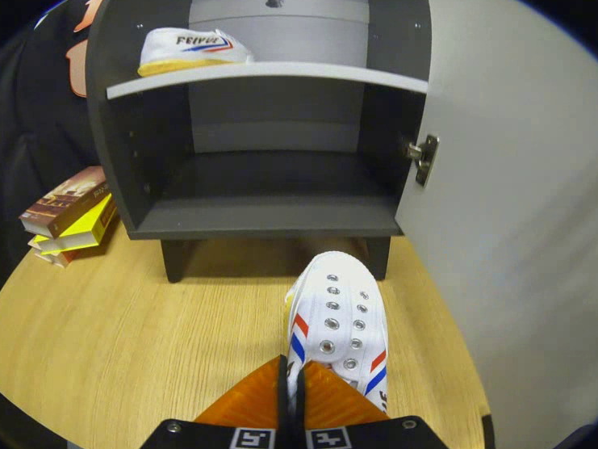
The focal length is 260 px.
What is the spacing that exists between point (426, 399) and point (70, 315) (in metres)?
0.546

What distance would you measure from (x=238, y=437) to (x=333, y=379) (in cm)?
6.2

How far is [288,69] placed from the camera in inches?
7.57

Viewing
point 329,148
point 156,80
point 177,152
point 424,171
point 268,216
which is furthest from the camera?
point 329,148

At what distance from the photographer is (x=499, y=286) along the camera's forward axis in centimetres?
14.8

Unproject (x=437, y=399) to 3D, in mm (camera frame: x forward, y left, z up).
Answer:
(220, -175, -237)

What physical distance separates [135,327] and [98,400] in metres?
0.146

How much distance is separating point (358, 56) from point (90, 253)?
26.82 inches

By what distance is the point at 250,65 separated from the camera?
0.613ft

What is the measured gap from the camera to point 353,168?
440 millimetres

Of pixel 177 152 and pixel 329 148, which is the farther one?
pixel 329 148

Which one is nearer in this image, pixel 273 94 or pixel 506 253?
pixel 506 253

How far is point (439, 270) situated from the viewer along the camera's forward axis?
22.7 cm

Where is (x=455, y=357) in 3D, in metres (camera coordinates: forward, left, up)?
(0.270, -0.217, -0.199)

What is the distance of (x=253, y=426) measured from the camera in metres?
0.067

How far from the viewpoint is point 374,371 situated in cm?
12.7

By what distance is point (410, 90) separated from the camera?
0.694ft

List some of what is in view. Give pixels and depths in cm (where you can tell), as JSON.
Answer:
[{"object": "matching white shoe", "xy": [193, 52]}, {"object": "dark grey shoe cabinet", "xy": [136, 111], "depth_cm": 24.6}, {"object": "light wooden table", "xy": [108, 345], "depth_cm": 26.2}]
